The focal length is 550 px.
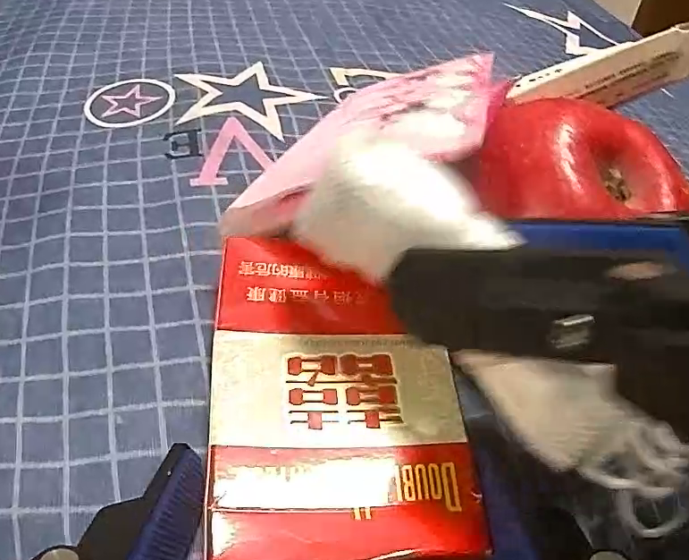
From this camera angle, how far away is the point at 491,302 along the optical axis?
0.09 metres

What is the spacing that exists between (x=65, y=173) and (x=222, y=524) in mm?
149

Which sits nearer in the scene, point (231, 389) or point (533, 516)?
point (533, 516)

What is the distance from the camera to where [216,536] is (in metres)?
0.09

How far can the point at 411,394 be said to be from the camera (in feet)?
0.38

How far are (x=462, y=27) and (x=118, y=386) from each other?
333mm

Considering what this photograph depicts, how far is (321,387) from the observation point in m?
0.12

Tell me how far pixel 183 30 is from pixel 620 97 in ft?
0.77

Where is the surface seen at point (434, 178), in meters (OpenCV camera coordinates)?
(0.019, -0.021, 0.113)

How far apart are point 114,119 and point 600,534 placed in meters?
0.23

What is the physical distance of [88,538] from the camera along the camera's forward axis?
0.08 metres

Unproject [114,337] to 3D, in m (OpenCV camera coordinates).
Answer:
(-0.063, 0.015, 0.140)

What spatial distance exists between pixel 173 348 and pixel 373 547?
0.08 metres

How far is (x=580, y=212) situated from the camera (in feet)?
0.39

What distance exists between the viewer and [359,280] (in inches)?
5.43

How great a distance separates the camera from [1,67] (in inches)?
9.28

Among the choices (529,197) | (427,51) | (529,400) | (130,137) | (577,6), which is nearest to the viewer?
(529,400)

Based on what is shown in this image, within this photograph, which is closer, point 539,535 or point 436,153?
point 539,535

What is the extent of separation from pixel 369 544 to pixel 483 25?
37.6 cm

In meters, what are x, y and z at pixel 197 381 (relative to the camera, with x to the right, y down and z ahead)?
(-0.038, 0.026, 0.134)

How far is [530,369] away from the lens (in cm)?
10.1

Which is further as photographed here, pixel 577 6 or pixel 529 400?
pixel 577 6

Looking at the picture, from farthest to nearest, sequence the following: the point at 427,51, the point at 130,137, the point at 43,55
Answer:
the point at 427,51 > the point at 43,55 > the point at 130,137
